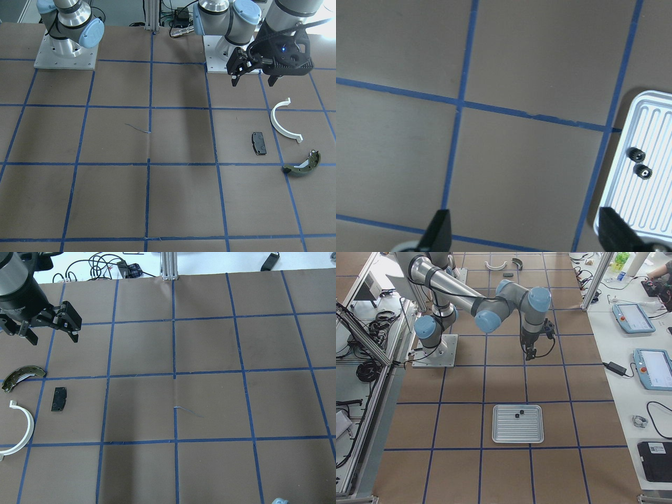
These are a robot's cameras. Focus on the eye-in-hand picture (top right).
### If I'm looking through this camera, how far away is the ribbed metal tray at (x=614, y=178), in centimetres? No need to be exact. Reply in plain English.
The distance between the lens and the ribbed metal tray at (x=614, y=178) is 40 cm.

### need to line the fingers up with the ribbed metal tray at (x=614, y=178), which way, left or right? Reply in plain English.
To center on the ribbed metal tray at (x=614, y=178), the arm must translate right.

